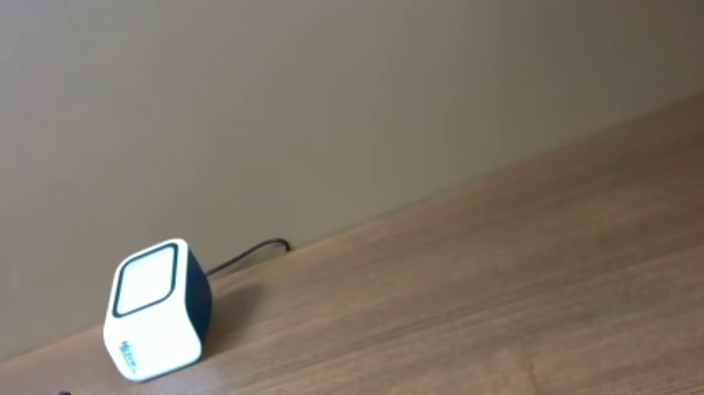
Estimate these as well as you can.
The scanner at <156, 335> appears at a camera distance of 48 centimetres.
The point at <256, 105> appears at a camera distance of 58 centimetres.
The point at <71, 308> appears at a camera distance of 67 centimetres.
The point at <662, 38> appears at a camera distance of 58 centimetres.
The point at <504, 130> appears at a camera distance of 61 centimetres.
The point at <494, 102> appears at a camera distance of 59 centimetres.
